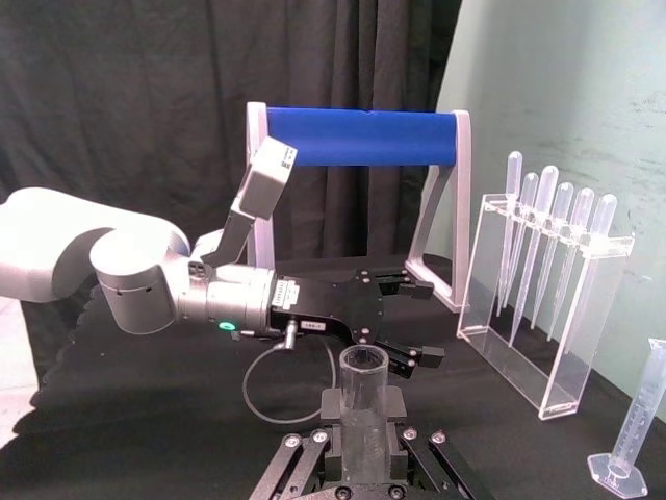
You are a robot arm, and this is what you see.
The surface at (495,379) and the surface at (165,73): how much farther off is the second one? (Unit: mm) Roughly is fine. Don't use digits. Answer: six hundred seventy-three millimetres
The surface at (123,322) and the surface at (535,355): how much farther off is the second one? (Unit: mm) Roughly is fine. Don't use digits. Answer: one hundred forty-eight millimetres
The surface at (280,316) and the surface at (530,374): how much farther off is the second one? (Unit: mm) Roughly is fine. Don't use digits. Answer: one hundred sixteen millimetres
